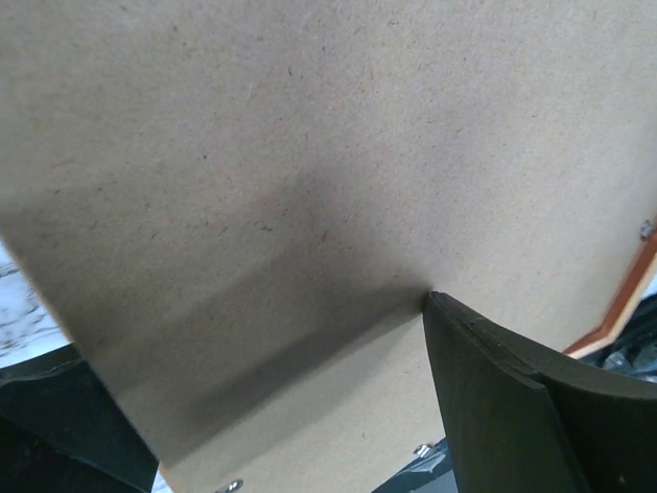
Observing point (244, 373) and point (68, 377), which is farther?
point (244, 373)

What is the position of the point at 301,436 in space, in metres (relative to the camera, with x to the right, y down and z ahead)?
(-0.011, 0.074, 0.158)

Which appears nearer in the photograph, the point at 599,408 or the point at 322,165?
the point at 599,408

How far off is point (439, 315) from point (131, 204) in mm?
94

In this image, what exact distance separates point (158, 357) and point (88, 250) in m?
0.034

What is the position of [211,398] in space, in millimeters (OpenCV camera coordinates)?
(-34, 44, 118)

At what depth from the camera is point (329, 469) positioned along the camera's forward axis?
189 millimetres

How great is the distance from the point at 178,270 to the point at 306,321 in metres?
0.046

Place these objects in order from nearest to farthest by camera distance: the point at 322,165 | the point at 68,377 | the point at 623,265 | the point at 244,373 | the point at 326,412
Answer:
the point at 68,377
the point at 322,165
the point at 244,373
the point at 326,412
the point at 623,265

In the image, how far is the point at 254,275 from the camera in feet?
0.338

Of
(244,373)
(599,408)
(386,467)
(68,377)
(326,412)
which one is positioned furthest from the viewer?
(386,467)

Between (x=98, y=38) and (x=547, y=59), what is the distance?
0.400 feet

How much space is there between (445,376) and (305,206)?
68 mm

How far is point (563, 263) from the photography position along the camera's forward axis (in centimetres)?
21.2

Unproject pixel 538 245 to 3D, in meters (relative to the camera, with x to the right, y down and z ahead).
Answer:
(0.095, 0.000, 0.185)

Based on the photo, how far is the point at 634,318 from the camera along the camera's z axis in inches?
14.29

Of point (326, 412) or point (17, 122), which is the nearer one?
point (17, 122)

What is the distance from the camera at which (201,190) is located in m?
0.084

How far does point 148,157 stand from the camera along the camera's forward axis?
0.247ft

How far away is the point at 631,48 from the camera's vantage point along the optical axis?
0.146 metres

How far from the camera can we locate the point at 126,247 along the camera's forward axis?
0.267 ft

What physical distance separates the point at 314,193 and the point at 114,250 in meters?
0.046

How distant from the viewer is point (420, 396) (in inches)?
7.88
